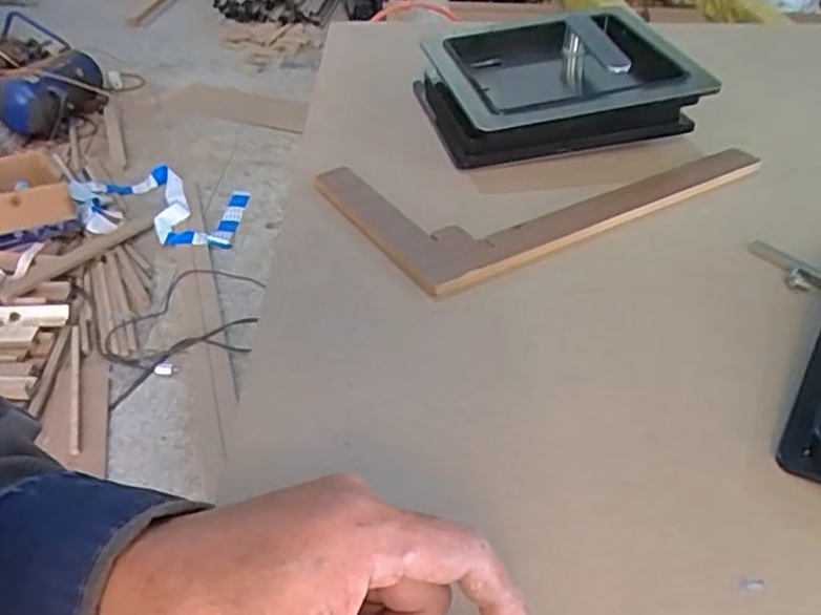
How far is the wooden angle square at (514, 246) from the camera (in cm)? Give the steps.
Endpoints: (314, 185), (760, 163)
Physical size ≈ 36.6 cm
Apparent size = sqrt((760 - 314)^2 + (185 - 163)^2) = 447 px
Focal length ≈ 680 px
Depth = focal length * physical size / apparent size = 680 * 36.6 / 447 = 55.7 cm
